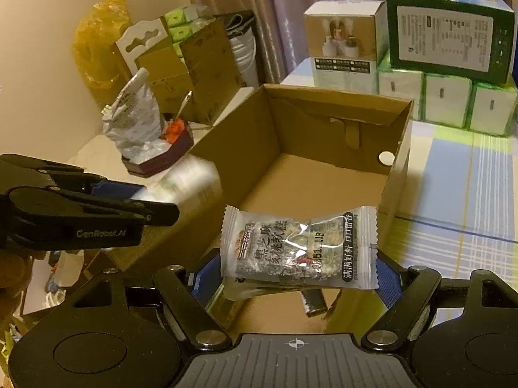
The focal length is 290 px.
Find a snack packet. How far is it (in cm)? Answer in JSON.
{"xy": [330, 250], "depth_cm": 12.7}
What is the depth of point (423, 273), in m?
0.09
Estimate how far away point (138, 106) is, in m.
1.00
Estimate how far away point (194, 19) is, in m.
1.19
